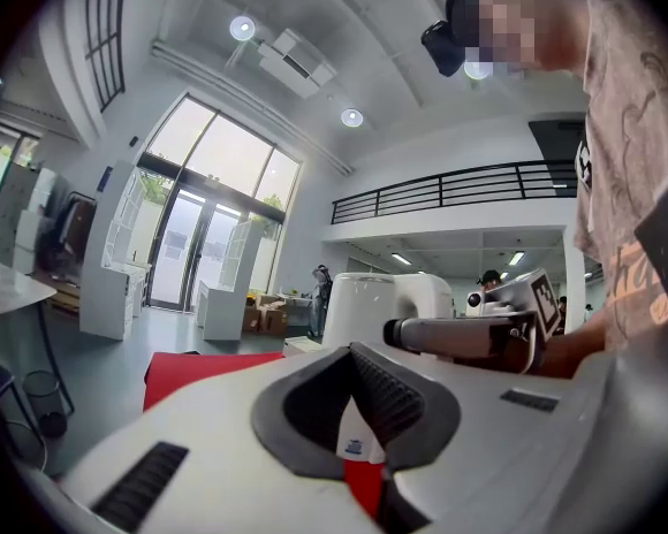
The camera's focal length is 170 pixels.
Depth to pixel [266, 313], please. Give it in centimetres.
I'd say 270 centimetres.

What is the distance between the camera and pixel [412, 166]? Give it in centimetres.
Roughly 320 centimetres.

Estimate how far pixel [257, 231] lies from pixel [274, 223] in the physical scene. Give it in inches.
Looks like 51 inches.

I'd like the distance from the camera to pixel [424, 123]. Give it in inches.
Approximately 122 inches.

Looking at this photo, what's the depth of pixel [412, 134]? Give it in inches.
That's 129 inches.

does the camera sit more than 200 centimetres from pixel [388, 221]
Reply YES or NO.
YES

